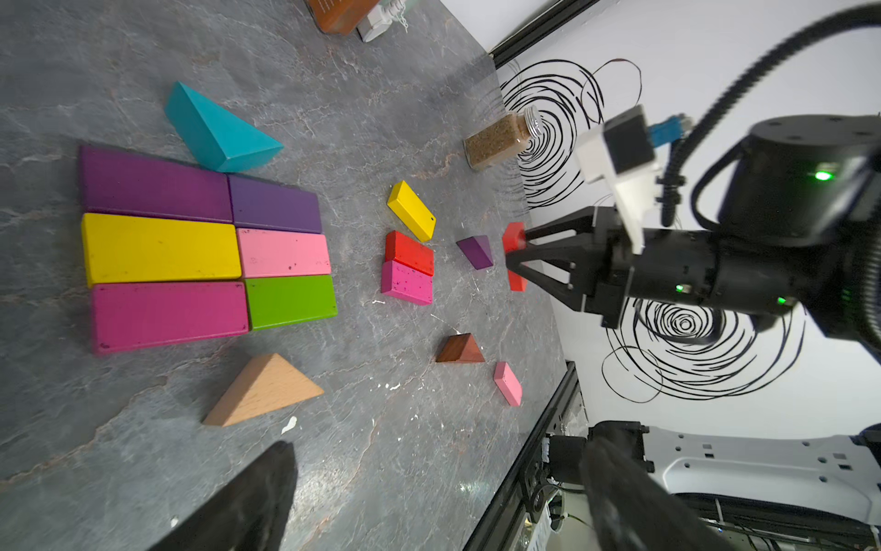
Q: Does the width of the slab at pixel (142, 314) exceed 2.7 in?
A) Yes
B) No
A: B) No
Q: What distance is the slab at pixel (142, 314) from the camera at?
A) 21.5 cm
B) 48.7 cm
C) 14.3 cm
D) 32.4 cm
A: C) 14.3 cm
